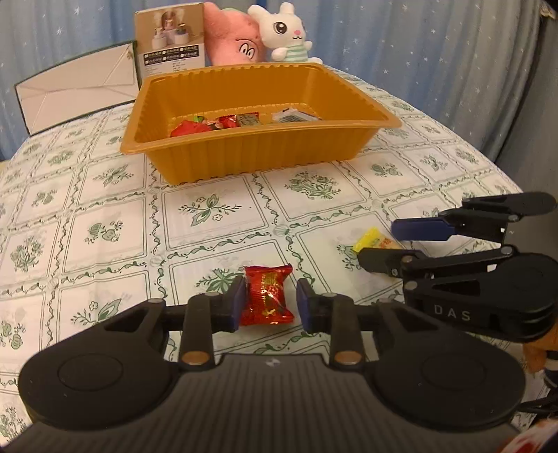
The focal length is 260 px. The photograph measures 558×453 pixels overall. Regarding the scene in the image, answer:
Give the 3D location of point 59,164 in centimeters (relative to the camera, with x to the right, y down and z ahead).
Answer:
(-29.8, -7.9, 26.8)

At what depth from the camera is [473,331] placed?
0.271ft

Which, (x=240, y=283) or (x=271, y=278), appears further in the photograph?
(x=271, y=278)

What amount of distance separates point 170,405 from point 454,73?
1.254 m

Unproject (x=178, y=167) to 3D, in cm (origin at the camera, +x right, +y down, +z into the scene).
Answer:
(-8.5, -4.8, 22.4)

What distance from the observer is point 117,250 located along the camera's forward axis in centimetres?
18.7

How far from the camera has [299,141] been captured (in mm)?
237

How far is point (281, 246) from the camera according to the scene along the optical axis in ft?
0.659

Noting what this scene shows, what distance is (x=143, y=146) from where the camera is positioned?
0.180 m

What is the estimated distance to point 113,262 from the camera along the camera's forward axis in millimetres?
179

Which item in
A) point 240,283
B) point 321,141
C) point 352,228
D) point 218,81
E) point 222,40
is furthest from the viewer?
point 222,40

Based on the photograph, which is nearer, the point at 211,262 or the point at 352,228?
the point at 211,262

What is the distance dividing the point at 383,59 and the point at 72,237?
0.985 m

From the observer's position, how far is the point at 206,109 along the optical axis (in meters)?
0.353

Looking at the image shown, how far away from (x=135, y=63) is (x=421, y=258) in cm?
52.2

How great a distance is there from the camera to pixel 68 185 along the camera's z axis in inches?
9.45

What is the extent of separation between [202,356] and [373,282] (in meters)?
0.152

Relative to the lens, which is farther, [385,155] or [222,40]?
[222,40]

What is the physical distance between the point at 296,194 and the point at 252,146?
0.198 ft

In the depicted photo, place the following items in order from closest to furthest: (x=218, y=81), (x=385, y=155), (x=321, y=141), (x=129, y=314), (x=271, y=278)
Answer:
(x=129, y=314) < (x=271, y=278) < (x=321, y=141) < (x=385, y=155) < (x=218, y=81)

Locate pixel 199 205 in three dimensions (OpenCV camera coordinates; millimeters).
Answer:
(-66, -14, 229)

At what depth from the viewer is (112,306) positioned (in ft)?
0.501

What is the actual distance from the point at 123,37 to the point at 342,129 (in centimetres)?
80.6
